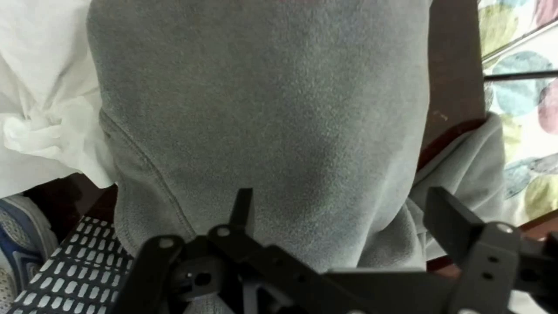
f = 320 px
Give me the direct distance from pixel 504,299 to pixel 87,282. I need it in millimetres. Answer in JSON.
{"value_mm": 291}
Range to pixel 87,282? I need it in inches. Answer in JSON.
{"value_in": 10.4}
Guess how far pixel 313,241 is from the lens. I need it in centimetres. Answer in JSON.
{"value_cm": 17.1}
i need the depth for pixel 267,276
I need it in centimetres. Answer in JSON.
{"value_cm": 8.5}
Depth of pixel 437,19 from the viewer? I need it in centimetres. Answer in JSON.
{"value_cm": 26.1}
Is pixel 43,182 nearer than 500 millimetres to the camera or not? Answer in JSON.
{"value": true}
